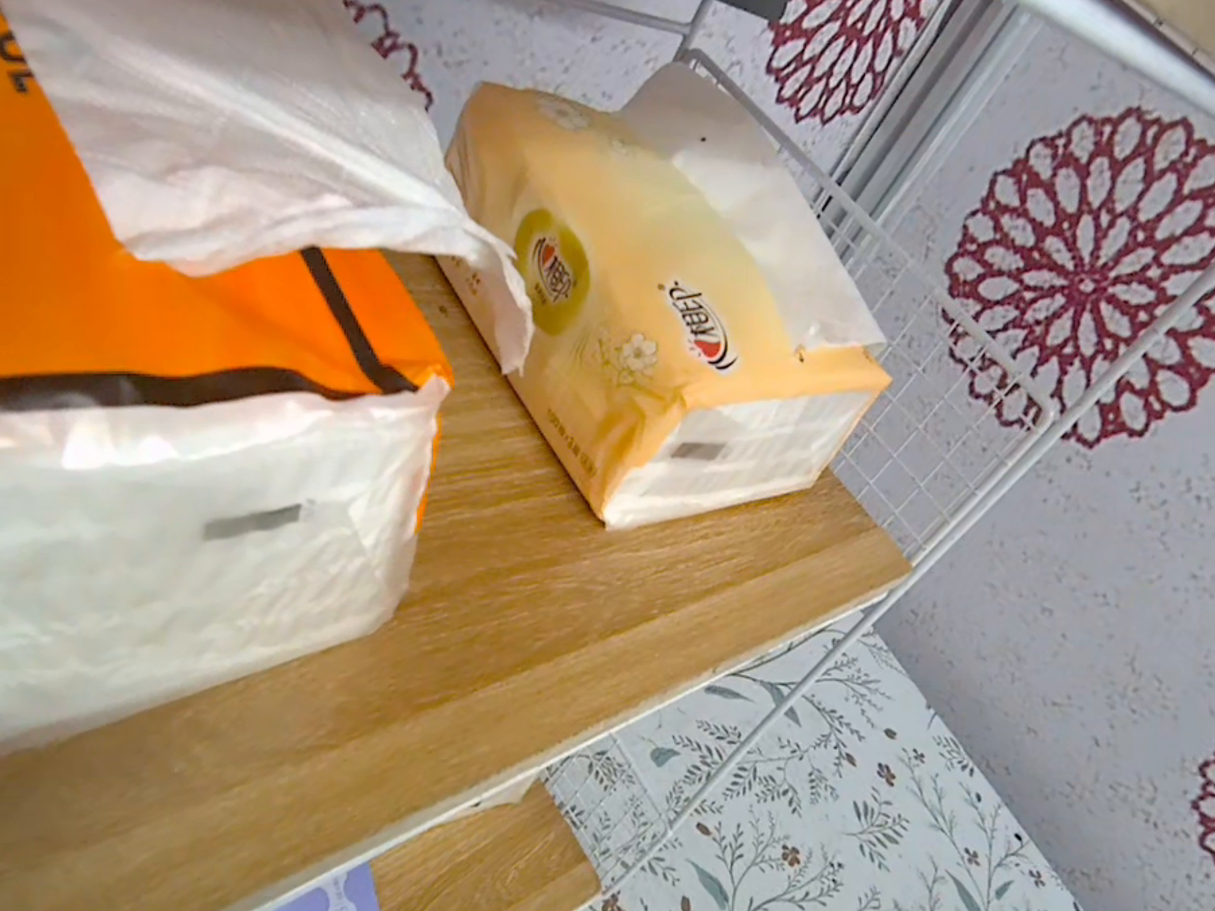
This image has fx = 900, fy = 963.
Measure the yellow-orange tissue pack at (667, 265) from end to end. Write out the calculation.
Real span ≈ 12.0 cm
Opposite edges: (623, 111), (736, 502)
Span in pixels = √((736 - 623)² + (502 - 111)²) = 407 px
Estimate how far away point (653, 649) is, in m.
0.233
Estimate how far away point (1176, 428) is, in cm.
61.3
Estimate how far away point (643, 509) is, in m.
0.255
